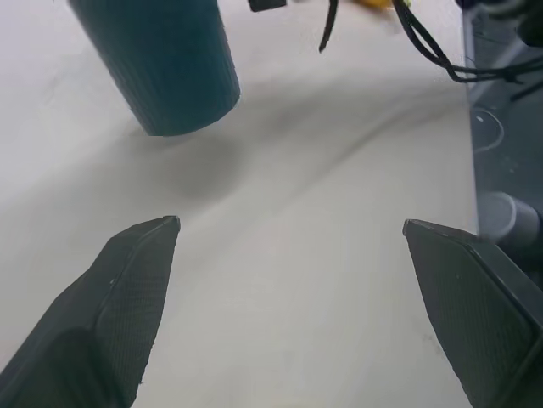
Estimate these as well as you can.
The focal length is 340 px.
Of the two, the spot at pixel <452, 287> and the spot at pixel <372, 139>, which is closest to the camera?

The spot at pixel <452, 287>

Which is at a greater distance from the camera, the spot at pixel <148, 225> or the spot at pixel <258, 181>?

The spot at pixel <258, 181>

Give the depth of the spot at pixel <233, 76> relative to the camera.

~22.0 cm

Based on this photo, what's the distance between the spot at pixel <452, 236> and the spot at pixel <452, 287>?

~1.2 cm

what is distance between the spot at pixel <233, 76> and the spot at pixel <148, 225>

~16.0 cm

